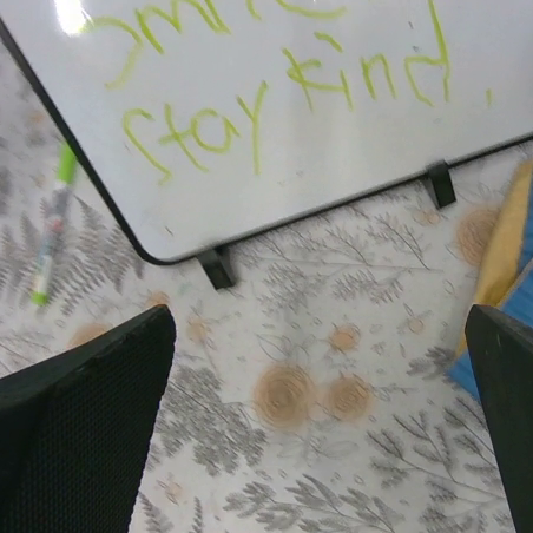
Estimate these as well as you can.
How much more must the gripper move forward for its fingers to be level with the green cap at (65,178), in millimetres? 235 mm
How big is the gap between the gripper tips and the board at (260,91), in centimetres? 18.5 cm
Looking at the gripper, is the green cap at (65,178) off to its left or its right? left
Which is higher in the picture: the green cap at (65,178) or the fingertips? the green cap at (65,178)
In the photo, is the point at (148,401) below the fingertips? yes
